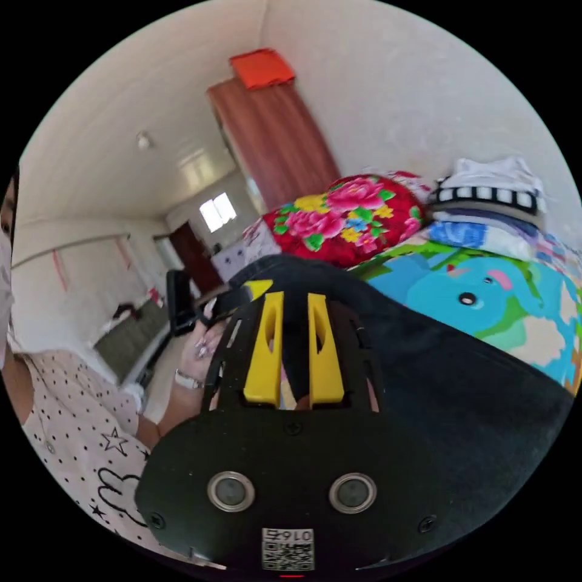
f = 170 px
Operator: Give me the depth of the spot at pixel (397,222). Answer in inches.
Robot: About 23.8 in.
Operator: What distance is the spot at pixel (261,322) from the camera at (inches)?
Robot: About 3.6 in.
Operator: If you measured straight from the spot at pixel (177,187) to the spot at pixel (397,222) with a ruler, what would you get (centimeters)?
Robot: About 508.5 cm.
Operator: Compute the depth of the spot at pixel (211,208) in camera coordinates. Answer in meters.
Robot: About 4.274 m.
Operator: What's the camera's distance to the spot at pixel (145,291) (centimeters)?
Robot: About 299.2 cm.
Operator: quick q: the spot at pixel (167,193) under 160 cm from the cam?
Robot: Nope.
